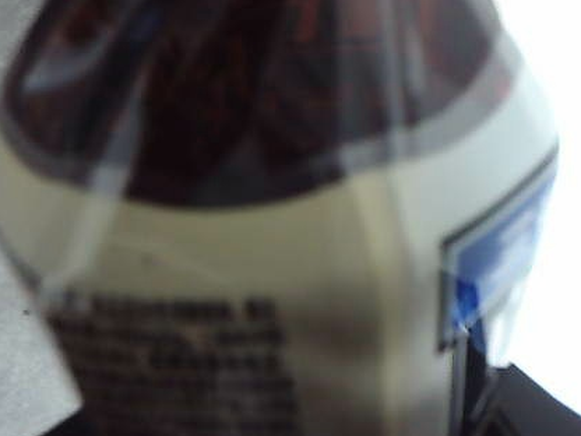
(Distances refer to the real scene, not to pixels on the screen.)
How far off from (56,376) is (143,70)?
244 millimetres

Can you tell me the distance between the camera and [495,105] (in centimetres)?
27.5

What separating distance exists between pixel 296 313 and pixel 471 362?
52mm

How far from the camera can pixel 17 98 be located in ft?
0.529

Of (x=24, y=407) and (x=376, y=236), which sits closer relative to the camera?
(x=376, y=236)

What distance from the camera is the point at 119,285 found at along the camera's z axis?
8.7cm

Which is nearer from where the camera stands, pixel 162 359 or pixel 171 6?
pixel 162 359

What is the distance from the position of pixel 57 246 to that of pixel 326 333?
5.4 cm

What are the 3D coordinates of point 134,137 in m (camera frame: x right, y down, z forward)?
(-0.032, -0.016, 0.129)

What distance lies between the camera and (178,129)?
12.8cm

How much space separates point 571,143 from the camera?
2.151 ft

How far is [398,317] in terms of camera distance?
63mm

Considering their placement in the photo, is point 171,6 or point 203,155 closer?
point 203,155

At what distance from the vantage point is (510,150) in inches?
11.15

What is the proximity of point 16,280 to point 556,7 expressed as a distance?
1.754 feet

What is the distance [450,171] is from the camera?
0.749 feet

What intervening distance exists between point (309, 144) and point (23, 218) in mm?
62

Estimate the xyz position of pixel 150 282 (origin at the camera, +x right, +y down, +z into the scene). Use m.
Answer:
(-0.019, 0.009, 0.085)

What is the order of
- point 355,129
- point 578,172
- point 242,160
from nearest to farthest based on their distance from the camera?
point 242,160 < point 355,129 < point 578,172

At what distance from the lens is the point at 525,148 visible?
31.0 cm

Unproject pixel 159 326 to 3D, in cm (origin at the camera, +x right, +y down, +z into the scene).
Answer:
(-1.7, 1.4, 8.3)

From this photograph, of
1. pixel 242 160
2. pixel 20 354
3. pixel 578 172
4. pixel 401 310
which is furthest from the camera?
pixel 578 172

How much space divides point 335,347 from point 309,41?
0.136 meters
